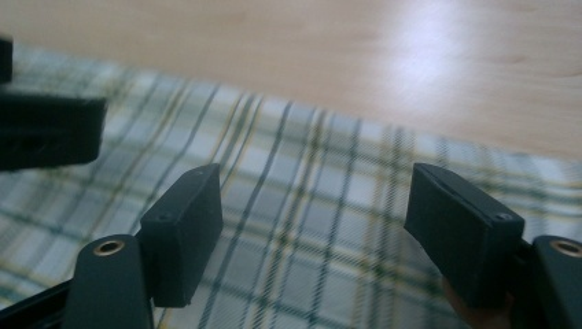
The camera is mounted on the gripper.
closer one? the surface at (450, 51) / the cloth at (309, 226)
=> the cloth at (309, 226)
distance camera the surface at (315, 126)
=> ~13.7 cm
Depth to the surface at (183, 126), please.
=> ~14.4 cm
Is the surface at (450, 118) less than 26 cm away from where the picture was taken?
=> yes
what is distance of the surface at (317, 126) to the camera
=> ~13.7 cm
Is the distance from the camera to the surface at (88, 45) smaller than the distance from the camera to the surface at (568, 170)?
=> no
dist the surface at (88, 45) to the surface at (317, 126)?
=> ~16.2 cm
